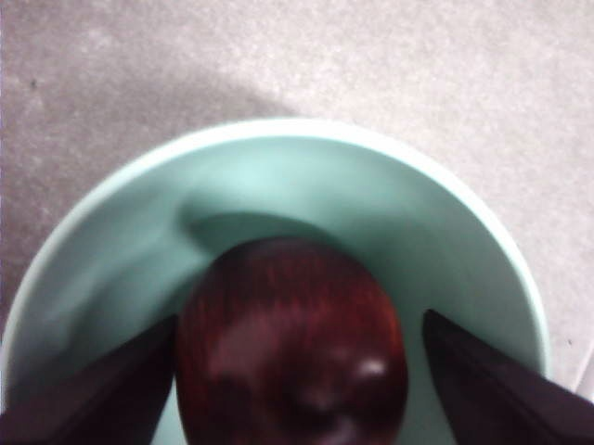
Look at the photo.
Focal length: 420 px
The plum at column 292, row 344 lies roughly 0.036 metres from the fingertips.
